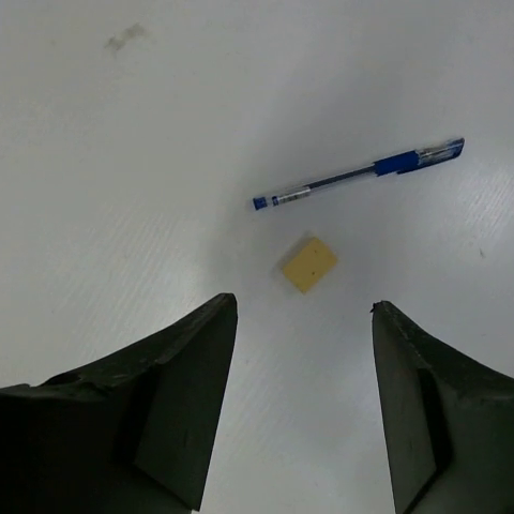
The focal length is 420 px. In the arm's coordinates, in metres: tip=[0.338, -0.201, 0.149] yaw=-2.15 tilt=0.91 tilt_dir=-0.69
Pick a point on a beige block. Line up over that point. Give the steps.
Beige block: pixel (315, 259)
Spot straight below the gripper: (283, 289)
Offset right in the picture ≈ 0.019 m
Offset up in the picture ≈ 0.020 m
Picture right, in the arm's axes = (cos(yaw), sin(yaw)) = (cos(-2.15), sin(-2.15)) = (-0.547, -0.837)
Picture up, in the arm's axes = (-sin(yaw), cos(yaw)) = (0.837, -0.547)
Move = offset right × picture right + offset up × picture up = 0.019 × (-0.547, -0.837) + 0.020 × (0.837, -0.547) = (0.006, -0.027) m
Target = tip + move = (0.338, -0.201) + (0.006, -0.027) = (0.344, -0.228) m
Distance to move = √(0.006² + (-0.027)²) = 0.028 m
Already lined up (within 0.02 m)? 0.028 ≥ 0.02, so no
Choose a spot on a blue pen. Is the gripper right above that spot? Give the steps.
Blue pen: pixel (410, 161)
Spot straight below the gripper: (283, 289)
Offset right in the picture ≈ 0.083 m
Offset up in the picture ≈ 0.087 m
Picture right, in the arm's axes = (cos(yaw), sin(yaw)) = (cos(-2.15), sin(-2.15)) = (-0.547, -0.837)
Picture up, in the arm's axes = (-sin(yaw), cos(yaw)) = (0.837, -0.547)
Move = offset right × picture right + offset up × picture up = 0.083 × (-0.547, -0.837) + 0.087 × (0.837, -0.547) = (0.027, -0.117) m
Target = tip + move = (0.338, -0.201) + (0.027, -0.117) = (0.365, -0.318) m
Distance to move = √(0.027² + (-0.117)²) = 0.120 m
Lined up (within 0.02 m)? 0.120 ≥ 0.02, so no
